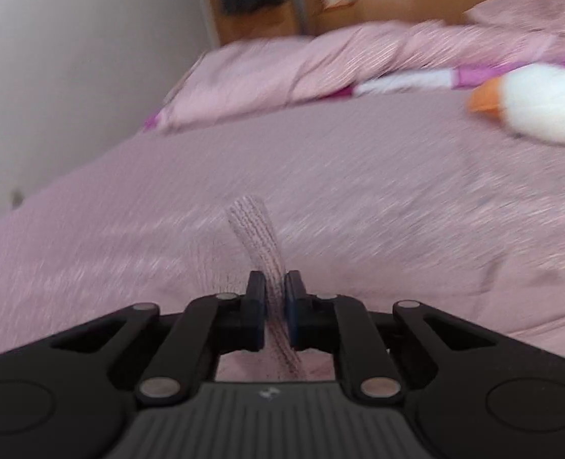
[request] Who's closer to the camera, the surface at (515, 29) or the surface at (166, 32)? Answer in a sentence.
[reply] The surface at (515, 29) is nearer the lens.
[request] closer one? the surface at (408, 197) / the surface at (117, 319)
Answer in a sentence.
[reply] The surface at (117, 319) sits closer.
[request] Which one's nearer, the surface at (243, 97) or the surface at (439, 266)? Answer in a sentence.
[reply] The surface at (439, 266) sits closer.
[request] Determine whether the surface at (483, 335) is positioned at a distance of less than 20 centimetres from the camera. Return a boolean.
[reply] true
